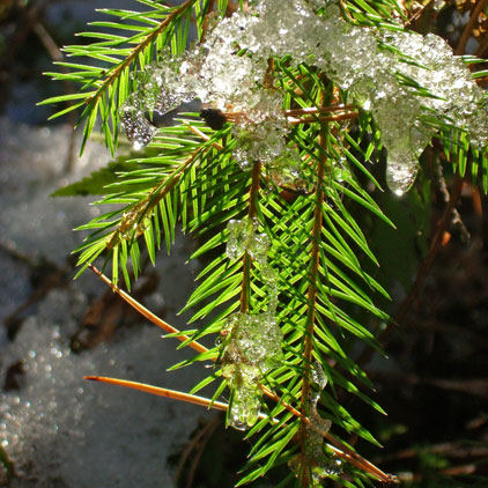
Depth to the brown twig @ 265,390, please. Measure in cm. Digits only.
15.8

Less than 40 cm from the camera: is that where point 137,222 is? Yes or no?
yes

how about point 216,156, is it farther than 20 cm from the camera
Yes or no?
no

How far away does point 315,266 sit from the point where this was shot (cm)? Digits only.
16.3

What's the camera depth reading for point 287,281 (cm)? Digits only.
16.4

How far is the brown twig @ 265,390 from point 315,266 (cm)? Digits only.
2.5

